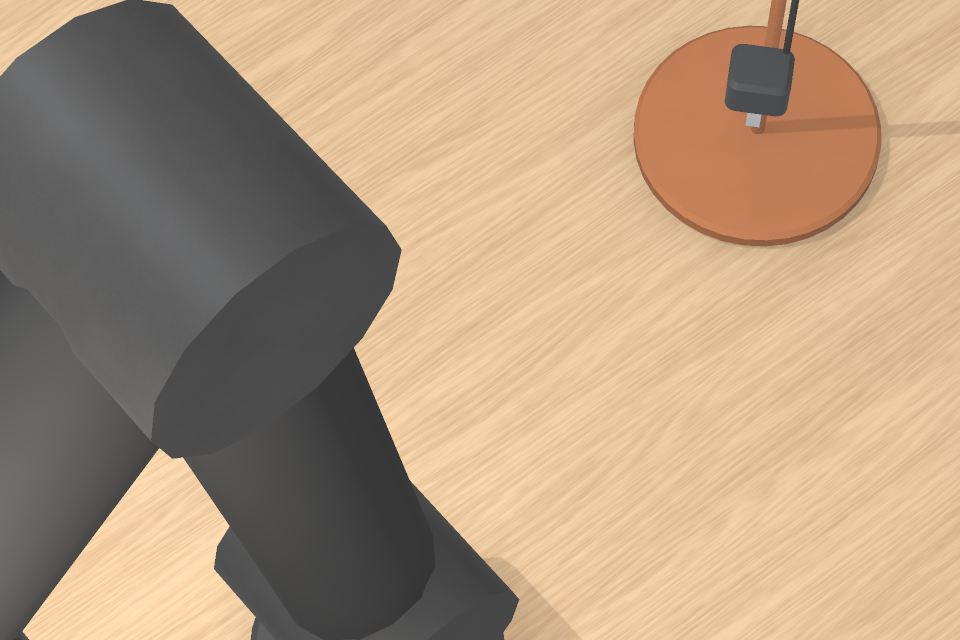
Input: Of the spot at x=148, y=472 and the plug at x=759, y=81, which lies nearer to the camera?
Output: The plug at x=759, y=81, it seems.
Input: the depth at the spot at x=895, y=251, in metres?
Output: The spot at x=895, y=251 sits about 1.5 meters away.
Input: Camera-to-spot at x=276, y=90 range, in metres?
Output: It's roughly 1.5 meters from the lens.
Input: What is the distance between the spot at x=276, y=90 and the plug at x=759, y=81, measured point to point, in metres?
Output: My estimate is 0.5 meters.
Input: In three-dimensional space, how far apart are the spot at x=357, y=603 and the spot at x=148, y=472, in metres?
Output: About 0.3 meters.
Input: Judge whether the spot at x=357, y=603 lies more than 0.8 meters away from the camera. Write 1 for yes and 0 for no.
Output: 1
Input: Give me the depth of the spot at x=338, y=346. Measure in metres.
Output: Roughly 0.9 meters from the viewpoint.
Input: How far is the spot at x=485, y=423 from where the picture was taken, in metres?
Output: Its depth is about 1.4 meters.
